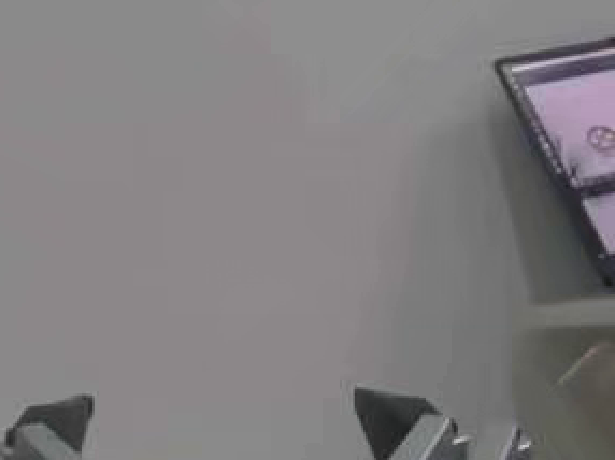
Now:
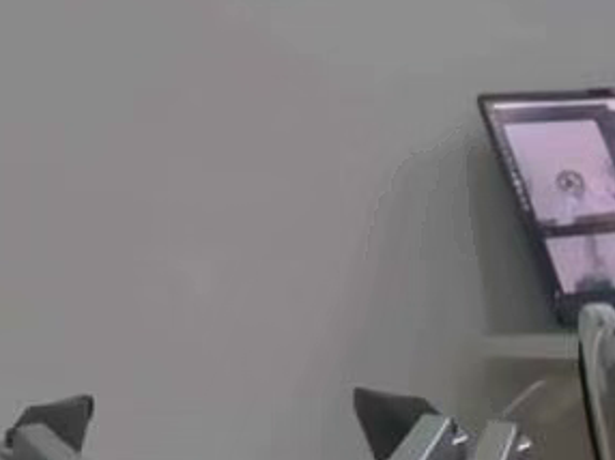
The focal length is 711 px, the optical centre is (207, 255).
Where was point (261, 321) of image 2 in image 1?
[303, 320]
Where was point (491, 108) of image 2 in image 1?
[509, 72]
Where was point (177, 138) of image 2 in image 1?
[195, 148]
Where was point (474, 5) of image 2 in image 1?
out of view
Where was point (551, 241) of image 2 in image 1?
[589, 202]
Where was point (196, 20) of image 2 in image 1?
[199, 26]
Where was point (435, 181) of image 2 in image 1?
[461, 154]
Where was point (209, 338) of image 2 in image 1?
[254, 344]
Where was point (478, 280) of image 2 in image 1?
[518, 249]
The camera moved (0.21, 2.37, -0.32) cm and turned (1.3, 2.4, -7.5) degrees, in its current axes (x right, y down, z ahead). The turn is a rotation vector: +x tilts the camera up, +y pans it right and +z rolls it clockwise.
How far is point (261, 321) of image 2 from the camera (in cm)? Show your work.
In image 1: (303, 320)
Lens distortion: small
With the camera's turn undone = (303, 320) rotated by (-1.3, -2.4, 7.5) degrees = (263, 346)
Disparity in y = 346 - 321 = 25 px
Pixels from centre = 346 - 255 = 91 px
Depth = (focal length * move down - pixels from centre * move ahead) / disparity = (711 * 2.37 - 91 * (-0.32)) / 25 = (1685.07 - (-29.12)) / 25 = 1714.19 / 25 = 68.6 cm
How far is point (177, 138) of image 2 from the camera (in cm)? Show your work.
In image 1: (195, 148)
Lens distortion: small
With the camera's turn undone = (195, 148) rotated by (-1.3, -2.4, 7.5) degrees = (178, 162)
Disparity in y = 162 - 138 = 24 px
Pixels from centre = 162 - 255 = -93 px
Depth = (focal length * move down - pixels from centre * move ahead) / disparity = (711 * 2.37 - (-93) * (-0.32)) / 24 = (1685.07 - 29.76) / 24 = 1655.31 / 24 = 69.0 cm
